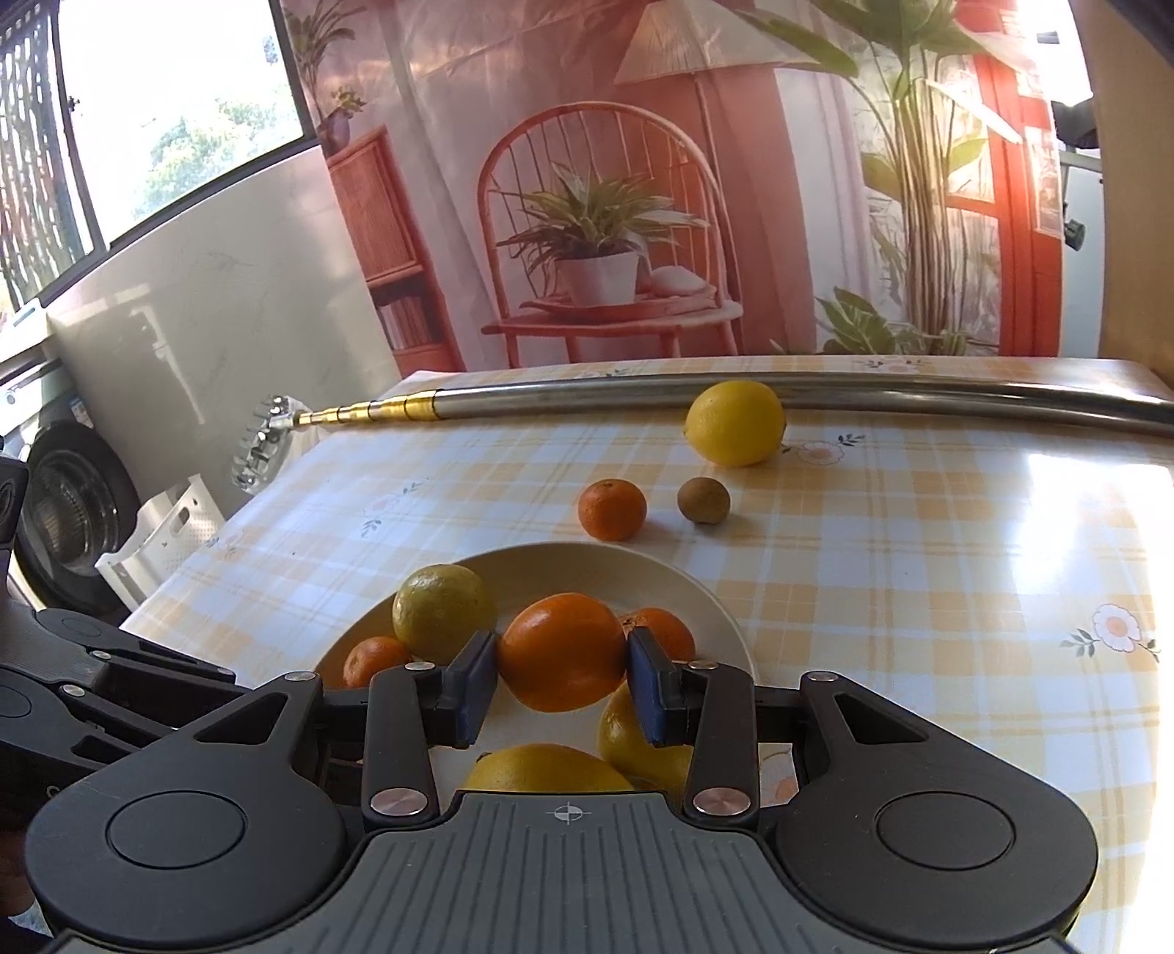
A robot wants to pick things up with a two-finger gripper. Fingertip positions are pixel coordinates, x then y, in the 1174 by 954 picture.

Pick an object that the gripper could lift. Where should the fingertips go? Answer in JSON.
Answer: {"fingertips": [[669, 541], [738, 485]]}

